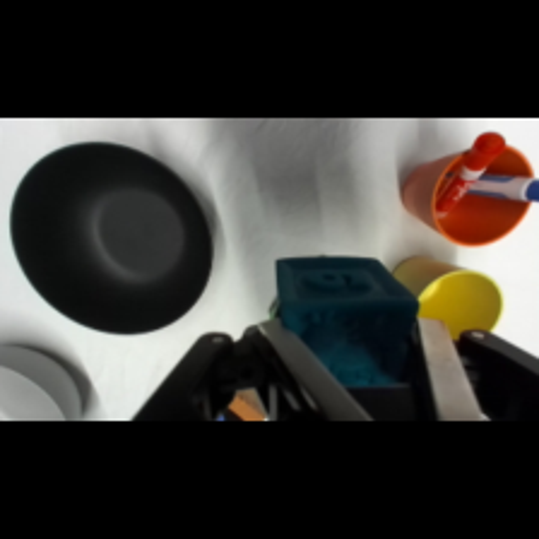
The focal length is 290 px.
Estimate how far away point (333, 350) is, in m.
0.114
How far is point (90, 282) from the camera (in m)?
0.308
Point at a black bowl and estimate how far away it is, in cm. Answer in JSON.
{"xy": [107, 234], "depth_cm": 31.5}
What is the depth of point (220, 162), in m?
0.295
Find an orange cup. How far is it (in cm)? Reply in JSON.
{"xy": [475, 222], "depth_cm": 26.1}
